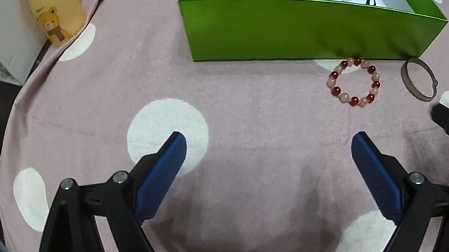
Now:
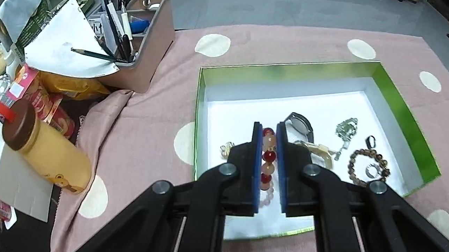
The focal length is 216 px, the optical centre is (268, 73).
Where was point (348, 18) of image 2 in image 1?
out of view
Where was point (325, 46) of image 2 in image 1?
out of view
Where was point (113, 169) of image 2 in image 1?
[108, 14]
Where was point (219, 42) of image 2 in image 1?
out of view
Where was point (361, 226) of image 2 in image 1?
on the gripper
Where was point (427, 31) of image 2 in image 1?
out of view
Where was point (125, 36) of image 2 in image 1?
out of view
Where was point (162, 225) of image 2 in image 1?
on the gripper
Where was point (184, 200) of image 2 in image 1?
on the gripper
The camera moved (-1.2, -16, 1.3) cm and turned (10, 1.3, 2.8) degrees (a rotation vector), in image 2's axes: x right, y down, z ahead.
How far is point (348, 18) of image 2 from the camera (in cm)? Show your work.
Match in image 1: out of view, so can't triangulate
Estimated depth ≈ 148.7 cm
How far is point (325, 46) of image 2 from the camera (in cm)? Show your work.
Match in image 1: out of view, so can't triangulate
Estimated depth ≈ 44.7 cm
